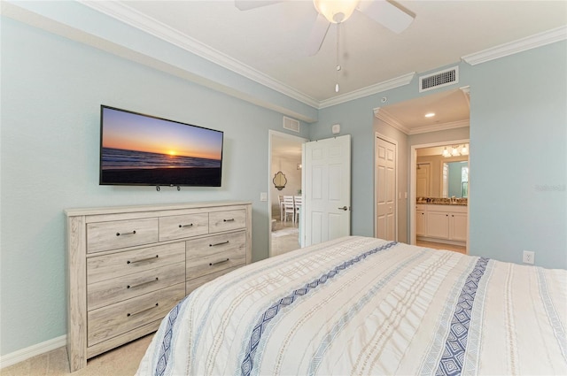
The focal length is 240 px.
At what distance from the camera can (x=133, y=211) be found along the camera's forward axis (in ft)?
5.96

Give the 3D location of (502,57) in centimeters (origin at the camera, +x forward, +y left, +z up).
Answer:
(246, -228, 135)

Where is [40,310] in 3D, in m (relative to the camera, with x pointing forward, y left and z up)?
(1.74, 1.78, -0.90)

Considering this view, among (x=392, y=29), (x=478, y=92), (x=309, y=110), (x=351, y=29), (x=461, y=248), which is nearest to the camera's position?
(x=392, y=29)

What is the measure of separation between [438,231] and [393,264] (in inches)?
181

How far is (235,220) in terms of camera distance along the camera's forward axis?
8.22 feet

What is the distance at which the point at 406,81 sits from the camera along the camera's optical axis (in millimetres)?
3074

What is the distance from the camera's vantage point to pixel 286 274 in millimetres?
1270

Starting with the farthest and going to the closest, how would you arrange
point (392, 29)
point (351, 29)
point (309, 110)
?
point (309, 110) > point (351, 29) > point (392, 29)

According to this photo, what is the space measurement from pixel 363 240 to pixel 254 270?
1.14 meters

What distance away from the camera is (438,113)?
147 inches

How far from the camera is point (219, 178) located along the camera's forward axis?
276cm

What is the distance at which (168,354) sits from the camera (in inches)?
42.5

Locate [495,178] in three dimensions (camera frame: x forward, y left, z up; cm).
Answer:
(252, -225, 10)

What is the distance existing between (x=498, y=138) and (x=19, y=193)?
4.23 metres

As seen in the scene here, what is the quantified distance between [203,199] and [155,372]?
5.84 feet

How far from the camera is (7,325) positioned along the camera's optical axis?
1629mm

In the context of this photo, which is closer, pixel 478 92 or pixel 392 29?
pixel 392 29

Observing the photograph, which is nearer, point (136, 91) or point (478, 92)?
point (136, 91)

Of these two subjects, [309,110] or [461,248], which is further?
[461,248]

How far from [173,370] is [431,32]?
10.2ft

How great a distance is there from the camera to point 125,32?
77.1 inches

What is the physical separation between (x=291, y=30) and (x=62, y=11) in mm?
1712
